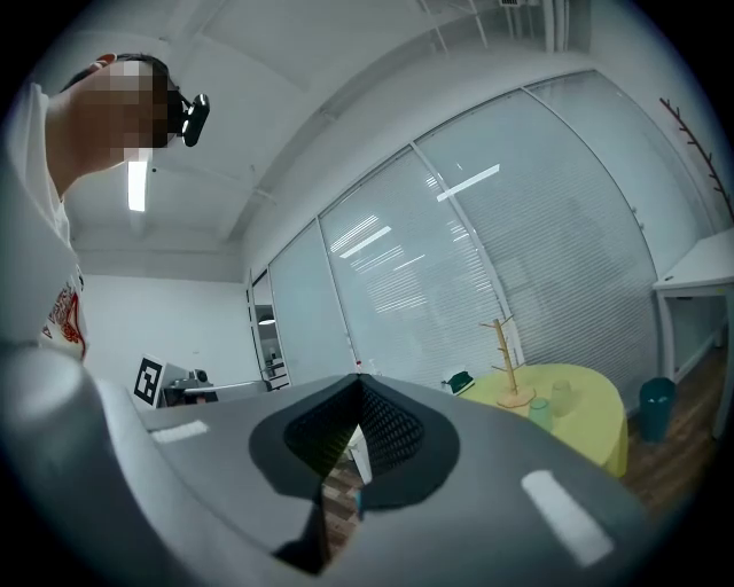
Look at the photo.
Between pixel (256, 366) and pixel (474, 380), the one closer to the camera is pixel (474, 380).
Between pixel (246, 302) and pixel (374, 145), the one closer to the camera is pixel (374, 145).
Between pixel (313, 315) and pixel (382, 362), the one closer to the camera is pixel (382, 362).
Pixel (381, 326) appears at a camera distance of 1.19 m.
Pixel (313, 315) and pixel (256, 366) are 1.55 m apart.
